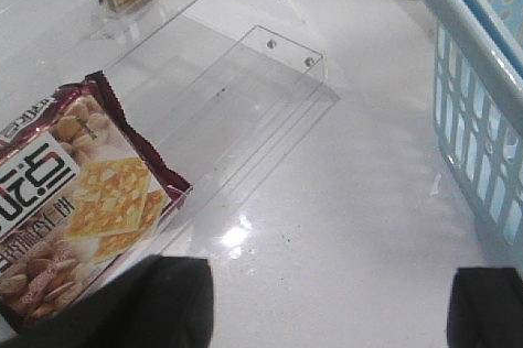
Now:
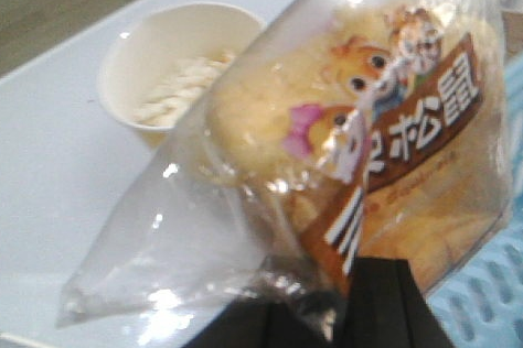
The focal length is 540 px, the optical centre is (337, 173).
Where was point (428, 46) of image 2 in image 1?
out of view
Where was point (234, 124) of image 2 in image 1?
out of view
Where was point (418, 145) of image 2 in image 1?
out of view
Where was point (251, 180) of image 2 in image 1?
out of view
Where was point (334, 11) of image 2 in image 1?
out of view
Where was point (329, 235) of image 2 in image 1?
out of view
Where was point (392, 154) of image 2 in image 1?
out of view
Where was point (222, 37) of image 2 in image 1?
out of view
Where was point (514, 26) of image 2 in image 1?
out of view
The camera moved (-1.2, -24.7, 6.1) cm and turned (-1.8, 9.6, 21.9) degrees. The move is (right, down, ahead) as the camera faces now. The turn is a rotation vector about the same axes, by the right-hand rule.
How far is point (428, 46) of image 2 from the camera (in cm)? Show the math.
Same point in image 1: out of view, so can't triangulate
Depth by eye ≈ 11.7 cm
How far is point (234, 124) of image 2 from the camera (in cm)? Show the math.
Same point in image 1: out of view, so can't triangulate
Depth by eye ≈ 10.6 cm
